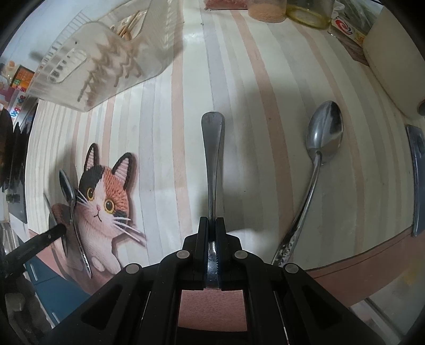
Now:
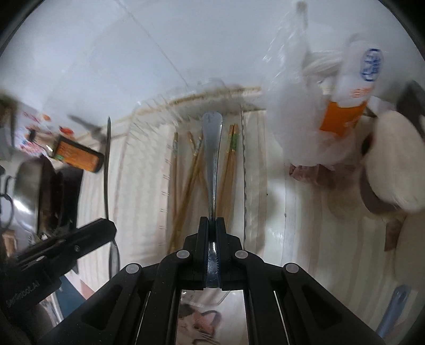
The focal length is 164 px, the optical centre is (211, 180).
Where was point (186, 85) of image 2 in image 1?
out of view
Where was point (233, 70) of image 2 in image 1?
out of view
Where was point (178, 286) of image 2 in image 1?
on the gripper
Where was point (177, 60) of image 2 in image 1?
out of view
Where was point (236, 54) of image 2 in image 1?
out of view
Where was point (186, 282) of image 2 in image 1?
on the gripper
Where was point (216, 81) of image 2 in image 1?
out of view
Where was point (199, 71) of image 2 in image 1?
out of view
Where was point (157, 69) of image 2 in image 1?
out of view
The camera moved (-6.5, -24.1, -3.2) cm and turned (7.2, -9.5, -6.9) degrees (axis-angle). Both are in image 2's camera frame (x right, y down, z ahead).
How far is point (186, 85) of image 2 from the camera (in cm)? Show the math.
In image 1: out of view, so can't triangulate
Depth ≈ 20.9 cm
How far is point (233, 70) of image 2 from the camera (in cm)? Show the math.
In image 1: out of view, so can't triangulate
Depth ≈ 17.4 cm
